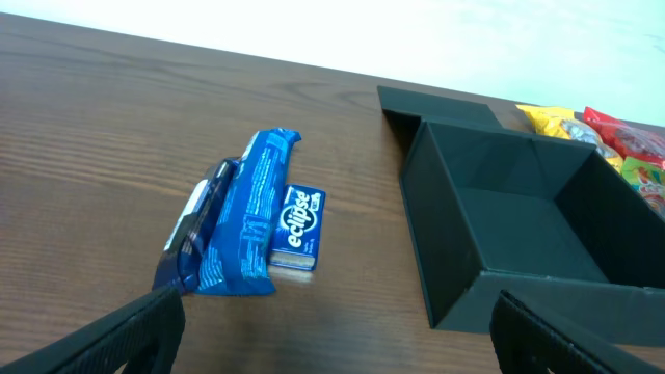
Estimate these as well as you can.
If the gripper moved sideways into the long blue wrapper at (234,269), which side of the gripper, right or left, would trail behind the contact, as the camera sees it? Right.
From the camera's view, does the long blue wrapper add to the count of things on the gripper's right side? No.
